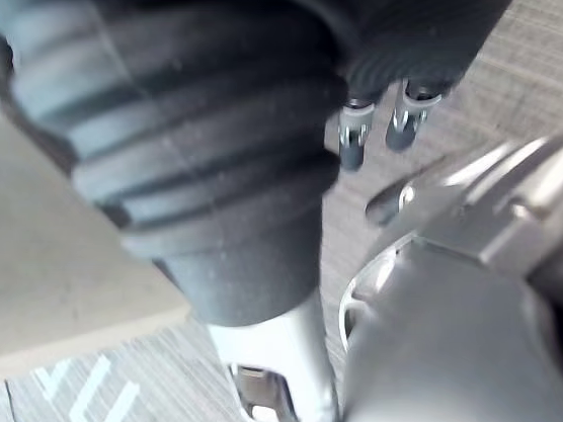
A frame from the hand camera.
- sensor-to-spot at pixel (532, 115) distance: 0.500 metres
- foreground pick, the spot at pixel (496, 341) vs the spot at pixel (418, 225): the spot at pixel (496, 341)
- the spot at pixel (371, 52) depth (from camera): 0.088 metres
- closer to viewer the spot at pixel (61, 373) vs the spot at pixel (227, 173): the spot at pixel (227, 173)
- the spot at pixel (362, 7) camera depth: 0.063 metres
